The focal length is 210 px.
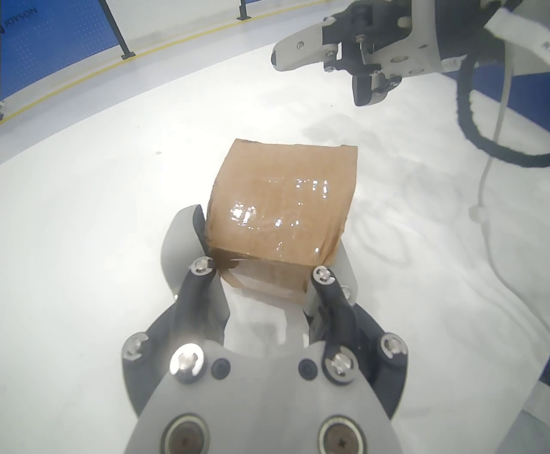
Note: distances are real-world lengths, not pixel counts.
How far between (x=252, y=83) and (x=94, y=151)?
0.271 meters

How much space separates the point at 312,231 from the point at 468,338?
0.161 meters

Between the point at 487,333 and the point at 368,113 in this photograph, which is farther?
the point at 368,113

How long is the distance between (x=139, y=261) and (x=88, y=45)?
2963mm

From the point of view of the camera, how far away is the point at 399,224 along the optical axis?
0.198 meters

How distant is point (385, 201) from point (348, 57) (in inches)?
5.31

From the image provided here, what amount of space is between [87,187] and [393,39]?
0.341m

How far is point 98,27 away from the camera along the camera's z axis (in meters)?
1.763

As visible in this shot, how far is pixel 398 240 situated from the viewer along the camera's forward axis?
0.190 metres

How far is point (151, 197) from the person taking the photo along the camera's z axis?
233 mm

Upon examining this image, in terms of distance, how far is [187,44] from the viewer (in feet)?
7.006

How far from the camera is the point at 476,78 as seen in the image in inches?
12.22

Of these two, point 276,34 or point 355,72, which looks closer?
point 355,72

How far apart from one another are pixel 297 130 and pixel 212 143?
0.115 metres

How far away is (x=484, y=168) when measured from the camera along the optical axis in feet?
0.743

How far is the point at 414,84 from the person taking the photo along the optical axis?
1.061ft

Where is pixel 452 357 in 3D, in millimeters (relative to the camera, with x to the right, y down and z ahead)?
(137, 97, 141)

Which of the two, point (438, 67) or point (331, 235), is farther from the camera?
point (438, 67)

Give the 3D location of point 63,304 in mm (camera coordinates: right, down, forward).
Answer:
(-187, 72, 177)

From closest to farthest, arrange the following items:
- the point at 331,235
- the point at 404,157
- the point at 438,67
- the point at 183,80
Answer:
the point at 331,235
the point at 438,67
the point at 404,157
the point at 183,80

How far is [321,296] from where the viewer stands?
0.274ft

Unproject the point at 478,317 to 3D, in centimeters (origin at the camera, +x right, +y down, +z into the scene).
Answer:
(17.0, 7.3, 15.2)

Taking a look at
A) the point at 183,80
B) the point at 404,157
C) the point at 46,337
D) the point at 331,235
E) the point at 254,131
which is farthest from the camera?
the point at 183,80
